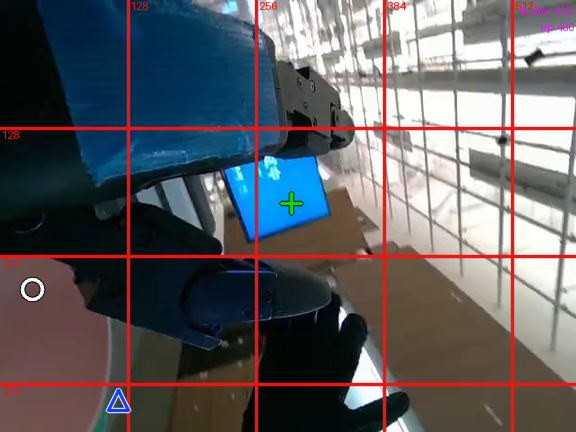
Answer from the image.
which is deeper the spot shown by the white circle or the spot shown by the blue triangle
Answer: the spot shown by the blue triangle
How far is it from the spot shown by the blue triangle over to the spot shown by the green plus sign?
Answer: 4.6 ft
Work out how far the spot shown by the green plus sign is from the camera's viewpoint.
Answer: 4.3 ft
